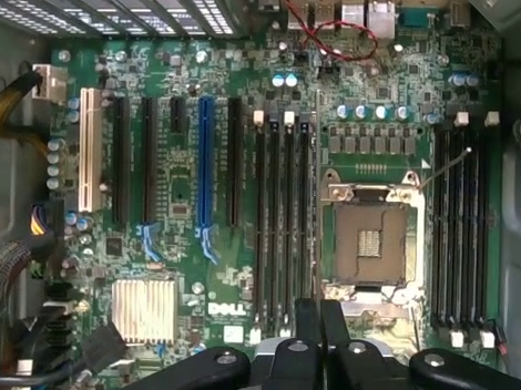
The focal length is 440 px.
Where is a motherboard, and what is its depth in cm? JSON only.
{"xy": [235, 178], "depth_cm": 30.5}
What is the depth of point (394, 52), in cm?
30.6
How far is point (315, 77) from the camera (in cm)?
31.0
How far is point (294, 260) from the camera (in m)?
0.308
